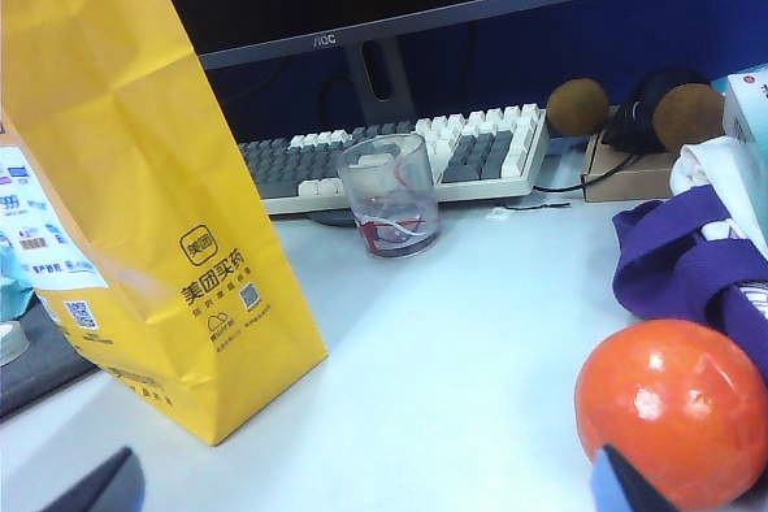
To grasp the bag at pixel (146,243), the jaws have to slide left.
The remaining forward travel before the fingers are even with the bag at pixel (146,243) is 19.9 centimeters.
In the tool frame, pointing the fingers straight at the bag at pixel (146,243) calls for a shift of 14.2 centimeters to the left and 9.1 centimeters down.
